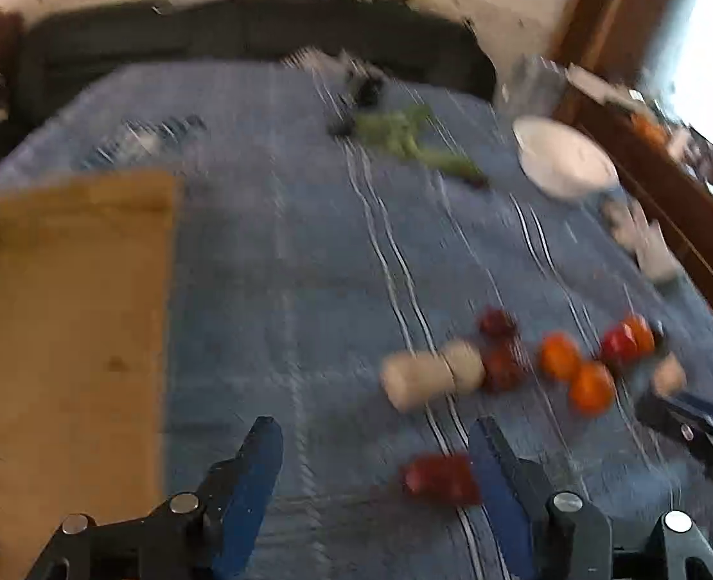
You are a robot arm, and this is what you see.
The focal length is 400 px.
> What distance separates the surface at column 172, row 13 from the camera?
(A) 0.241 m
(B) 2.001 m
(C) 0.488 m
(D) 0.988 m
D
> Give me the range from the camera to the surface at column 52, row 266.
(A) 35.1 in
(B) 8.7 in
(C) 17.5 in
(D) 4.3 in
B
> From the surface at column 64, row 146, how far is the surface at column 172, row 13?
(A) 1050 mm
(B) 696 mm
A
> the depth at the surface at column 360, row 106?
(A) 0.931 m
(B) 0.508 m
B
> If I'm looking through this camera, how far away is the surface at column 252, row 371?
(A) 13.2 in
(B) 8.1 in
B
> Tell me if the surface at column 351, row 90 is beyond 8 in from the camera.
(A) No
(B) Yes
B
